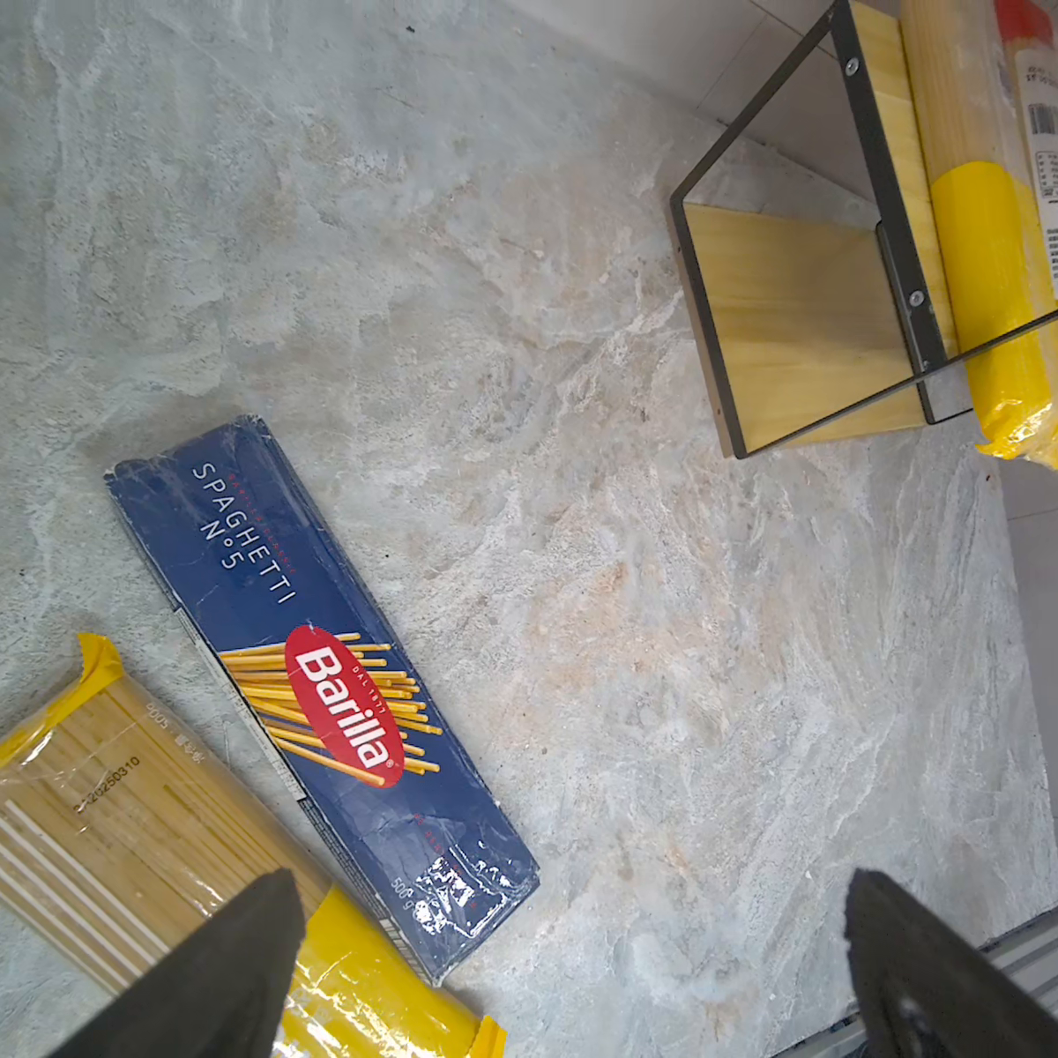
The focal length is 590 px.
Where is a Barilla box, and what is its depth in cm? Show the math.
Location: (251, 567)
Edges: (177, 447), (482, 940)
Apparent size = sqrt((482 - 177)**2 + (940 - 447)**2) = 580 px
Real size ~ 27.0 cm
Depth = focal length * real size / apparent size = 590 * 27.0 / 580 = 27.5 cm
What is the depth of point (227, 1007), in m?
0.07
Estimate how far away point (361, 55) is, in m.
0.39
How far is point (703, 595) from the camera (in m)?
0.46
